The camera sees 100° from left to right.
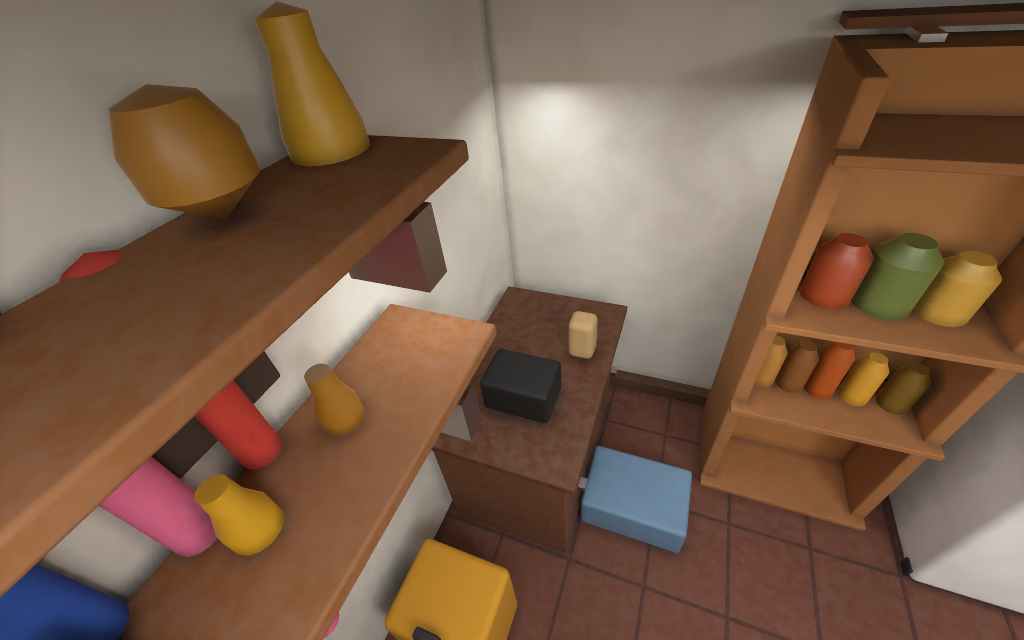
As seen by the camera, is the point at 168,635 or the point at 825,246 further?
the point at 825,246

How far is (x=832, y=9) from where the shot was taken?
4.619 ft

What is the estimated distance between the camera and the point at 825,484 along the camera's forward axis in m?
2.22

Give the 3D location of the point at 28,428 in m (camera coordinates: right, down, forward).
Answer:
(-0.503, 0.113, 0.446)

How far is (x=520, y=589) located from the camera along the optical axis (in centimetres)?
206.1

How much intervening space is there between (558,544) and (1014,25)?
250.8cm

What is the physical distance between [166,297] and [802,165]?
175.9 cm

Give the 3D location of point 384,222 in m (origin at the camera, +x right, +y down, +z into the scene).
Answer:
(-0.224, -0.171, 0.753)

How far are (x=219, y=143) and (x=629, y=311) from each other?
2.21 meters

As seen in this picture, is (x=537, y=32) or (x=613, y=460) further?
(x=613, y=460)

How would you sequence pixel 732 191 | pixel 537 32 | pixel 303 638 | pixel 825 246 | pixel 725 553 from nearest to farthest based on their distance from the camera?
pixel 303 638, pixel 825 246, pixel 537 32, pixel 732 191, pixel 725 553

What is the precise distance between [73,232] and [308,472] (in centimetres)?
64.2

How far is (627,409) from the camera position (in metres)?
2.76

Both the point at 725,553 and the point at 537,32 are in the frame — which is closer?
the point at 537,32

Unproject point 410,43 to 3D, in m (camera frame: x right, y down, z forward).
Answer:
(-0.327, -0.892, 1.384)

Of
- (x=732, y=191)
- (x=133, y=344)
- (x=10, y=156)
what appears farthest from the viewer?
(x=732, y=191)

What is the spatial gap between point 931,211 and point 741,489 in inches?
59.12

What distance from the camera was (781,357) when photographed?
179.7cm

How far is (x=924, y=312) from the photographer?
4.796 ft

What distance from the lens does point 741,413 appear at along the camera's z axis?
1848 millimetres

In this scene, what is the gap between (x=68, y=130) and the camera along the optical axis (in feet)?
2.20

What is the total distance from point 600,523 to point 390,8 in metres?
2.31

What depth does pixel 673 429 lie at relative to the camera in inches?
103.37
